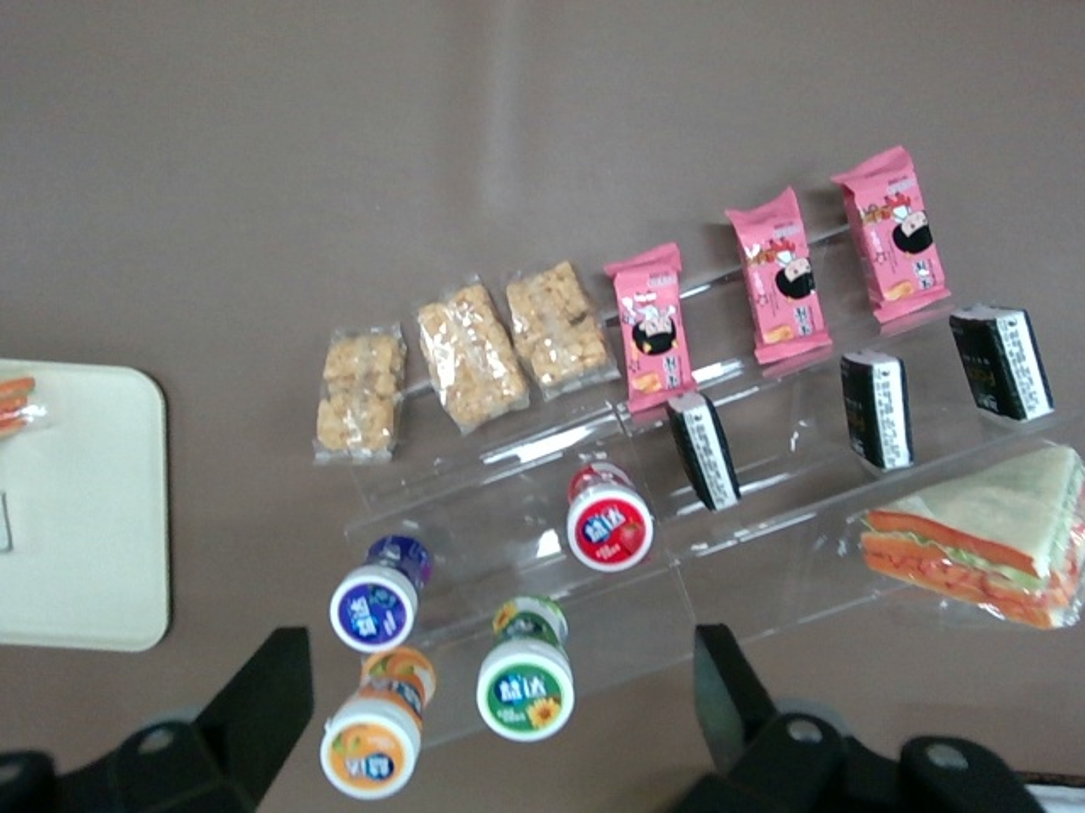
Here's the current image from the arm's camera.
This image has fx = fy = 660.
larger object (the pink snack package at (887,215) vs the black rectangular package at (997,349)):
pink snack package
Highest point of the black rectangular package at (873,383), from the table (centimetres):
14.4
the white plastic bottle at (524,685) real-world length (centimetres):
9.0
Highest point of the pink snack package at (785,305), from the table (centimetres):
6.7
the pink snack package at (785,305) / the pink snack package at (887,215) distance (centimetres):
9.9
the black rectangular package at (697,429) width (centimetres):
3.2
